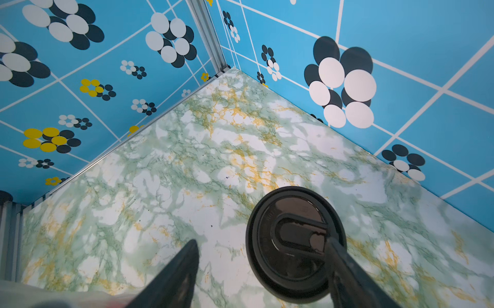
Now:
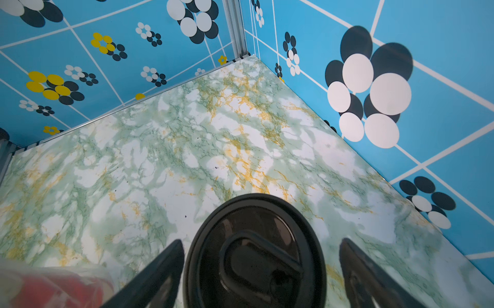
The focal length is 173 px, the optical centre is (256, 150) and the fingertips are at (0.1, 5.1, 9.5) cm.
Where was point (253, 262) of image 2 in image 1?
[295, 231]
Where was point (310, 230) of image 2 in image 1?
[327, 203]
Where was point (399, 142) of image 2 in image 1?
[375, 121]
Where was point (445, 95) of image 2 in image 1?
[399, 81]
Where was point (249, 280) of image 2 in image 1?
[297, 243]
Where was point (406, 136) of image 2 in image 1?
[379, 115]
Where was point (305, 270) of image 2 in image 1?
[330, 227]
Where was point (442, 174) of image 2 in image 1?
[411, 139]
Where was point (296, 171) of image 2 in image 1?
[297, 163]
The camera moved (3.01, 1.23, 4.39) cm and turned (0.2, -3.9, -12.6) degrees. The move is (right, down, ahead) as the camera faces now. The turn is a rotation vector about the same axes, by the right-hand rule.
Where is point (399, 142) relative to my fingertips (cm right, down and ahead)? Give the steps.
In image 1: (375, 121)
Lens distortion: small
With the camera's turn undone = (375, 121) rotated by (-0.2, 3.9, 12.6) degrees = (397, 149)
Shift in y = 149 − 142 = 7 px, too small to triangulate
Depth ≈ 25.0 cm
Right of the camera = (x − centre x) × depth ÷ focal length = (399 − 256) × 25.0 ÷ 173 = 20.7 cm
Down from the camera = (y − centre y) × depth ÷ focal length = (142 − 150) × 25.0 ÷ 173 = -1.2 cm
Offset = (right, down, depth) − fingertips = (20.7, -1.2, 25.0) − (0.1, 5.1, 9.5) = (20.6, -6.3, 15.5) cm
Between the fingers? no
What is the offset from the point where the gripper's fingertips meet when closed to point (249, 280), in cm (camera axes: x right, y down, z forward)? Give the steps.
In image 1: (297, 243)
Lens distortion: small
With the camera's turn undone = (297, 243) rotated by (-0.2, 3.9, 12.6) degrees = (288, 253)
Shift in x = 288 − 249 = 39 px
Pixels from centre = 288 − 256 = 32 px
Depth = (focal length × move right − pixels from centre × move ahead) ÷ shift = (173 × 3.01 − 32 × 4.39) ÷ 39 = (520.73 − 140.48) ÷ 39 = 380.25 ÷ 39 = 9.8 cm
Right of the camera ≈ -0.4 cm
Down from the camera ≈ 6.9 cm
Offset = (right, down, depth) − fingertips = (-0.4, 6.9, 9.8) − (0.1, 5.1, 9.5) = (-0.5, 1.8, 0.3) cm
Between the fingers? maybe
